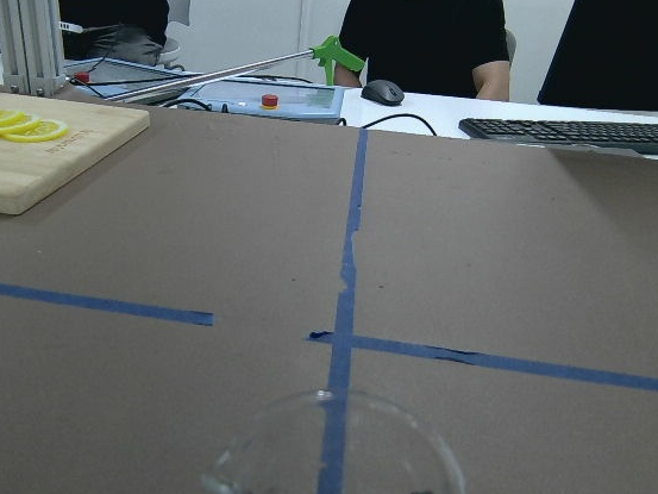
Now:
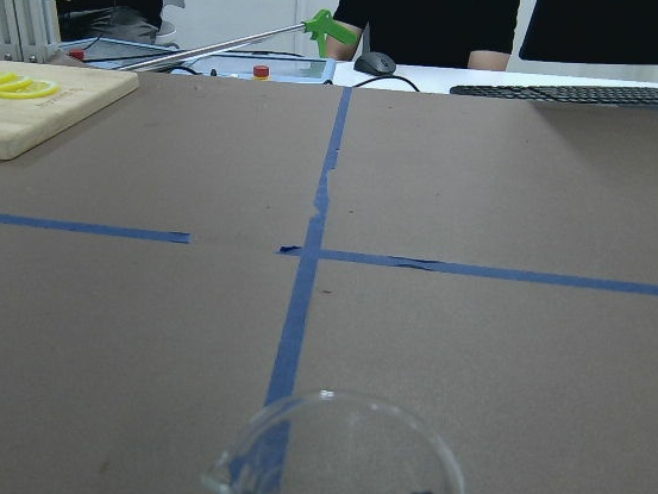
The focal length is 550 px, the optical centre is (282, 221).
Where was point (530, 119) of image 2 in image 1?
[552, 171]
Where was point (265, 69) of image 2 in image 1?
[275, 99]
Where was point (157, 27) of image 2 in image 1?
[161, 45]
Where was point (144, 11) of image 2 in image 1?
[149, 29]
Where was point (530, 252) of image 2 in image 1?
[572, 342]
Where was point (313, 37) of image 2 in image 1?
[321, 63]
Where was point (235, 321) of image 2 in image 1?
[268, 432]
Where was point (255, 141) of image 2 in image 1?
[273, 194]
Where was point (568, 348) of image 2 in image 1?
[627, 469]
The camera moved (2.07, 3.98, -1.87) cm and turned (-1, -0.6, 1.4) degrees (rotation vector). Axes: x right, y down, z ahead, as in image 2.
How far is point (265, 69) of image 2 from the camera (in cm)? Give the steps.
In image 1: (275, 99)
Lens distortion: small
Without the rotation = (275, 99) rotated by (1, 0.6, -1.4) degrees = (278, 89)
Shift in y = 89 - 69 = 20 px
Pixels from centre = 89 - 221 = -132 px
Depth = (focal length * move down - pixels from centre * move ahead) / shift = (550 * 3.98 - (-132) * (-1.87)) / 20 = (2189 - 246.84) / 20 = 1942.16 / 20 = 97.1 cm
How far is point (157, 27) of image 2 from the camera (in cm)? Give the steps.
In image 1: (161, 45)
Lens distortion: small
Without the rotation = (161, 45) rotated by (1, 0.6, -1.4) degrees = (162, 38)
Shift in y = 38 - 27 = 11 px
Pixels from centre = 38 - 221 = -183 px
Depth = (focal length * move down - pixels from centre * move ahead) / shift = (550 * 3.98 - (-183) * (-1.87)) / 11 = (2189 - 342.21) / 11 = 1846.79 / 11 = 167.9 cm
